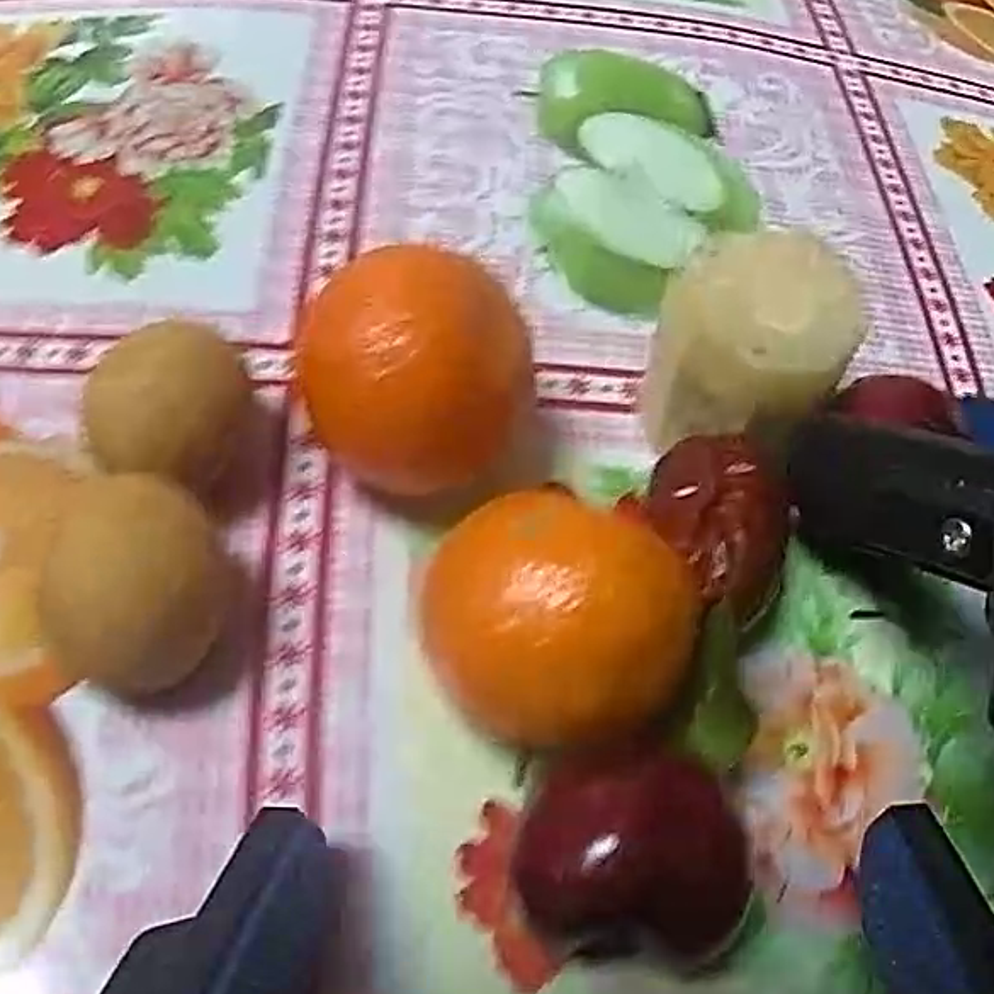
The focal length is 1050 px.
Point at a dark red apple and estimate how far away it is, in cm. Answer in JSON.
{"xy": [629, 853], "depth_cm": 11.4}
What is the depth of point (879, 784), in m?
0.15
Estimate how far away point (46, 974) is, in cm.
10.9
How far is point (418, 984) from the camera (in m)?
0.12
